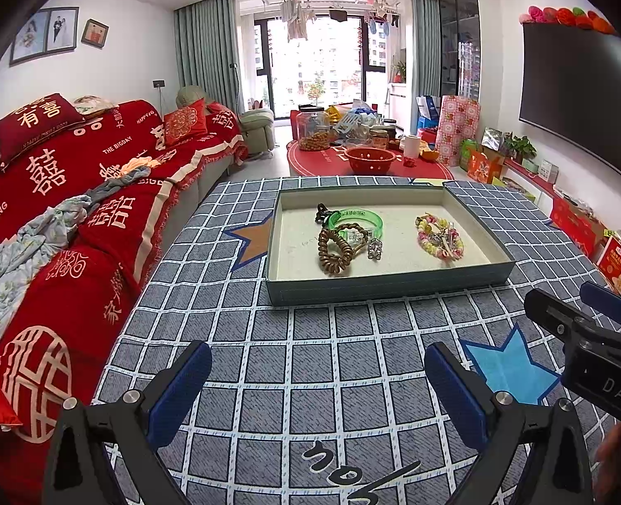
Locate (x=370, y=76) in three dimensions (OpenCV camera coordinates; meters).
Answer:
(1.064, -3.278, 3.798)

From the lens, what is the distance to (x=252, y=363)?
0.203 m

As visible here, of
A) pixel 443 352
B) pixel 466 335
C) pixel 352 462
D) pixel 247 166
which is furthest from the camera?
pixel 247 166

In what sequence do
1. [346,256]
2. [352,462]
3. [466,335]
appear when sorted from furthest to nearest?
[346,256]
[466,335]
[352,462]

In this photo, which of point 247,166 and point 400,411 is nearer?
point 400,411

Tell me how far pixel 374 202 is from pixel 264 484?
0.404 metres

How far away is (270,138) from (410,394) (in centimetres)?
262.2

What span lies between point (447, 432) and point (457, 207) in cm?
34.2

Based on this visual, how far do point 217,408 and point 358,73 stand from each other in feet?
16.509

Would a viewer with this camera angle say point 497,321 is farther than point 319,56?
No

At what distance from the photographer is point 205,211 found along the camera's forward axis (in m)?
0.436

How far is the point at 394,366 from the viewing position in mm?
190

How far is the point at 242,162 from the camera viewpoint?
249.9 centimetres

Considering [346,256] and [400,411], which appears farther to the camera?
[346,256]

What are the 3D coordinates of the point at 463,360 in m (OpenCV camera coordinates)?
(0.138, 0.095, 0.184)

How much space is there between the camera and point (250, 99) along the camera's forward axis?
12.084ft

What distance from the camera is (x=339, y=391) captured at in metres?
0.178

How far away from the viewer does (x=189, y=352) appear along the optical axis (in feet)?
0.270

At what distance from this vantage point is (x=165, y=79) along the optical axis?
215.4 cm

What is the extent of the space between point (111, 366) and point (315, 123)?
55.56 inches

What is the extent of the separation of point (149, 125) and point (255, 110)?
1.396 metres

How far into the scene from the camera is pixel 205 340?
224mm

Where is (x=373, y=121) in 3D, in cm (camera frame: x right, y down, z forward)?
(33.9, -72.7, 124.1)
